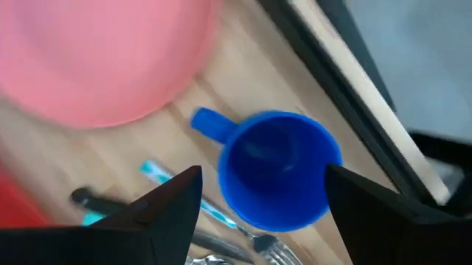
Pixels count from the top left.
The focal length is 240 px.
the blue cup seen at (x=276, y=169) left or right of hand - Right
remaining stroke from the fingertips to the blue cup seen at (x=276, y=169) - 5.0 inches
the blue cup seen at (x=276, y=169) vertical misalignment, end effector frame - 2.7 inches down
